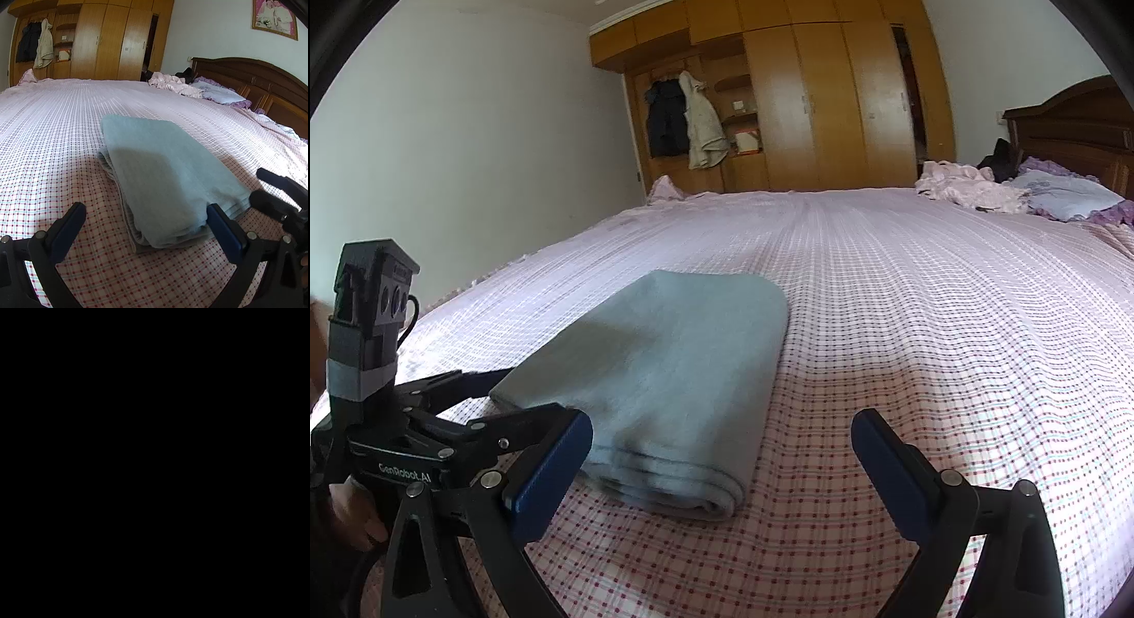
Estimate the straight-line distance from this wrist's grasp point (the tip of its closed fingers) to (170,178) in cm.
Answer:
3.2

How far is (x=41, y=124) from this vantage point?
240mm

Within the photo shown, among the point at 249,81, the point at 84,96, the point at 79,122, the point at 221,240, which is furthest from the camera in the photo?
the point at 249,81

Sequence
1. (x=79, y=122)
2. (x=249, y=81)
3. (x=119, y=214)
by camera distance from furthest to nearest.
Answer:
1. (x=249, y=81)
2. (x=79, y=122)
3. (x=119, y=214)

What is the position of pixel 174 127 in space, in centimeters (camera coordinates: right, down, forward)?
(3.6, -4.7, 25.1)

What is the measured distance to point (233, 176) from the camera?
0.540ft

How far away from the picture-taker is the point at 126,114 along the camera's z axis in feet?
1.186

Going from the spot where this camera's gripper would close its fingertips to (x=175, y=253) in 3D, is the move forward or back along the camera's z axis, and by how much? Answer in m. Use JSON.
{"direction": "back", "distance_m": 0.025}

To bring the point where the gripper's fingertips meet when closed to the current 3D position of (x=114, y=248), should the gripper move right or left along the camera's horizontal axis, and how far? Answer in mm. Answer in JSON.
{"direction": "left", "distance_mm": 23}

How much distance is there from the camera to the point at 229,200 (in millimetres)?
128

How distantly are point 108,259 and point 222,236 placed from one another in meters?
0.086

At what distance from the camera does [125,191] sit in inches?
4.50

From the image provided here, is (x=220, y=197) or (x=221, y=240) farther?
(x=220, y=197)

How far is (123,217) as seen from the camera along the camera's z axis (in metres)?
0.122

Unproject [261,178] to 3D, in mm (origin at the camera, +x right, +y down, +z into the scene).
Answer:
(166, 34, 178)

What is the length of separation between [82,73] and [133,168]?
2642mm

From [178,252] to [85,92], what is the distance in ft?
2.124

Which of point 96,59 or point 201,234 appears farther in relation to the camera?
point 96,59

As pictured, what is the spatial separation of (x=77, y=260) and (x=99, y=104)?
422 millimetres

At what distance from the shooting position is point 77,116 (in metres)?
0.302

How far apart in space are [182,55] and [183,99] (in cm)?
178.7

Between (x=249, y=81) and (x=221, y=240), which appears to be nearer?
(x=221, y=240)

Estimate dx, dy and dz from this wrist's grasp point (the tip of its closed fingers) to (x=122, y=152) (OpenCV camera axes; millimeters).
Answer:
(-25, -44, 25)

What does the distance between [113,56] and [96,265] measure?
276.1 centimetres

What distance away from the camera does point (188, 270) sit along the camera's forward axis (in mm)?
91

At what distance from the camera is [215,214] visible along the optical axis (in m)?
0.091

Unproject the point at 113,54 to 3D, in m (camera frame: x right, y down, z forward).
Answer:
(-0.680, -1.761, 2.043)
